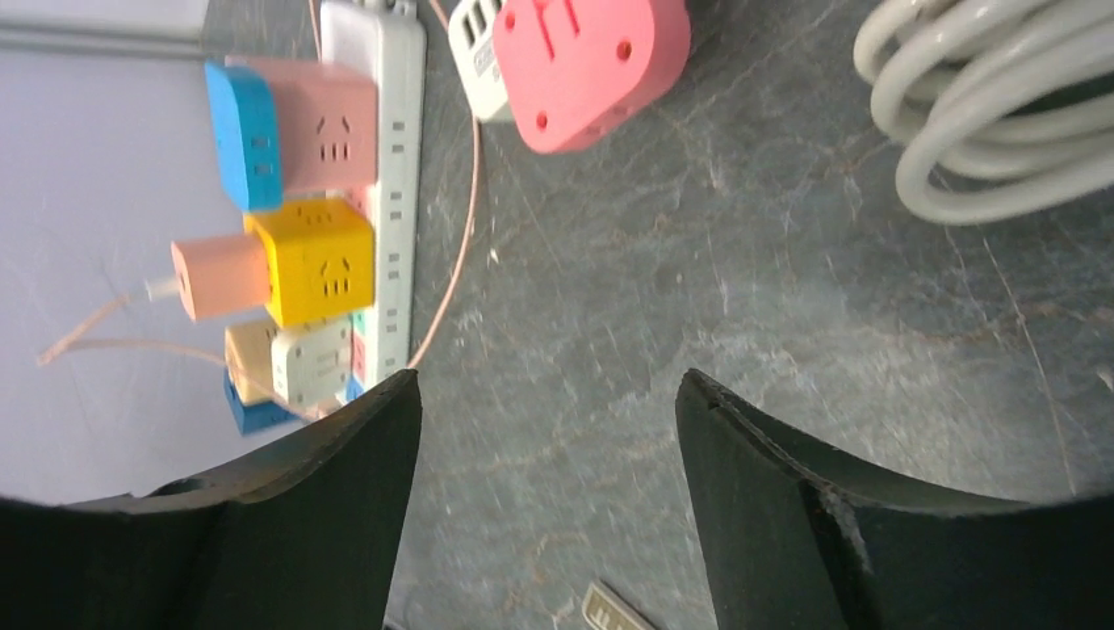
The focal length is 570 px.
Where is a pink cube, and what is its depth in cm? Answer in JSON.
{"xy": [326, 97], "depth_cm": 28.9}
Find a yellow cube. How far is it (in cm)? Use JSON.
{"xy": [314, 235], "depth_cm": 32.8}
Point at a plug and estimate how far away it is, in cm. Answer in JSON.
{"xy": [593, 55], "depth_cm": 16.4}
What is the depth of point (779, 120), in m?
0.174
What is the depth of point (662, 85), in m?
0.162
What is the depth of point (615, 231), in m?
0.236
